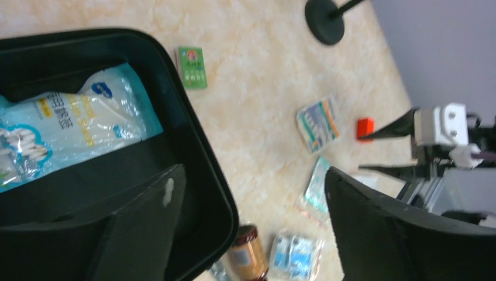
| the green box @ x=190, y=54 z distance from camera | 349 mm |
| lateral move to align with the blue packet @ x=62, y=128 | left: 191 mm |
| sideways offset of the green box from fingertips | left: 86 mm |
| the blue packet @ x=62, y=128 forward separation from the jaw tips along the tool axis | 90 mm |
